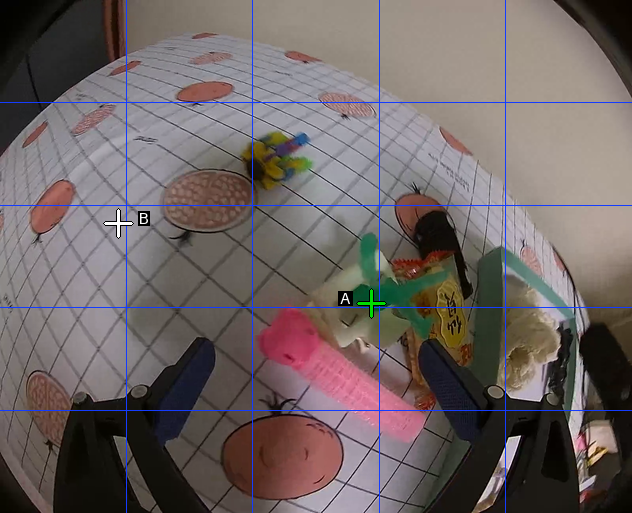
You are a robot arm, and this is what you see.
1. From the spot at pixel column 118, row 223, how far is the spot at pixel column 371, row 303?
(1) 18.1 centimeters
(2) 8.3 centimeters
1
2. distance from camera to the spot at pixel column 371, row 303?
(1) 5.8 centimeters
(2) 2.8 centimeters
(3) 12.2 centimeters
3
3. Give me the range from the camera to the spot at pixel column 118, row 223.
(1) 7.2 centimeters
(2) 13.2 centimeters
2
